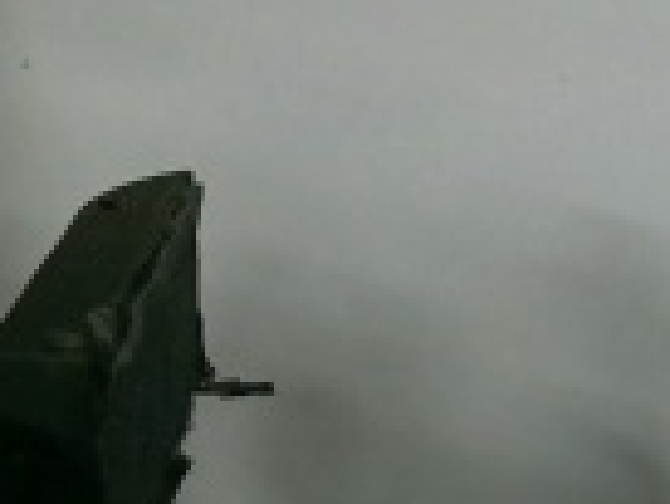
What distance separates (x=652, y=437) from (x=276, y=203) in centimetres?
5.5

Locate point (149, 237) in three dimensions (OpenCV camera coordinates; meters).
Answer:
(-0.015, -0.001, 0.087)

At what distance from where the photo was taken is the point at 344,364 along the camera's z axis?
129 mm

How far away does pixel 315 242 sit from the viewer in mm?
137

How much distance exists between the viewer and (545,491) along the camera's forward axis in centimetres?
11.9

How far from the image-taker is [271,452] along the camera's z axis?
12.4 centimetres

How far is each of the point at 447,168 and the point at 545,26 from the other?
2.9 cm

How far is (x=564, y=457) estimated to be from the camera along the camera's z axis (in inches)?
4.75

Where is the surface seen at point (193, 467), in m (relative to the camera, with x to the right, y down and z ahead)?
(-0.016, 0.025, 0.124)

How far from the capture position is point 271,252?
0.137 meters

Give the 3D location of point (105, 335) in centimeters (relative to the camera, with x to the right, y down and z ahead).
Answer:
(-1.6, 0.6, 7.3)

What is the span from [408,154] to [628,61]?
1.36 inches

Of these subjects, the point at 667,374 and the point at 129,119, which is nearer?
the point at 667,374

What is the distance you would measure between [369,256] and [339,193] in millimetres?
10

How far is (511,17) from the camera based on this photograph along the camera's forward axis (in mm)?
153

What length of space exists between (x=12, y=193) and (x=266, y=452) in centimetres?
5.2

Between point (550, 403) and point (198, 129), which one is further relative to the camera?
point (198, 129)

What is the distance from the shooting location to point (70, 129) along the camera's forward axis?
150mm

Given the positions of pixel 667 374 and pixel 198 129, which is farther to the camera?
pixel 198 129

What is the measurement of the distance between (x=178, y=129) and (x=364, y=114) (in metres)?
0.026

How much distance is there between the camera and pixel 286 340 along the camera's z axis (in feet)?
0.430
